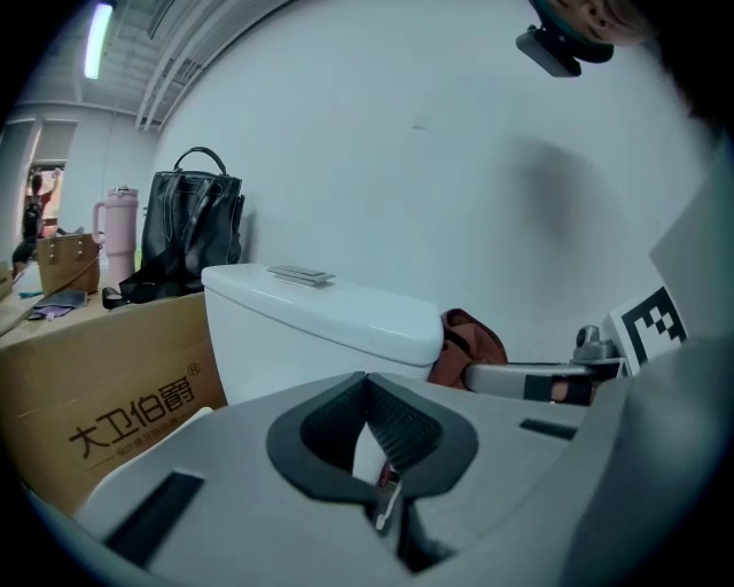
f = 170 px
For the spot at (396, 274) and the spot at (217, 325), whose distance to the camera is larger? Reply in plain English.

My answer is the spot at (396, 274).

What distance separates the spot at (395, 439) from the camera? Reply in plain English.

Depth: 72 millimeters.

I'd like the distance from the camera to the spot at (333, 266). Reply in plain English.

376 millimeters from the camera.

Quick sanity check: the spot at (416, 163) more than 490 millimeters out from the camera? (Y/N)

N

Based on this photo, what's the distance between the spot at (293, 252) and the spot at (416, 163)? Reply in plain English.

That's roughly 341 millimeters.

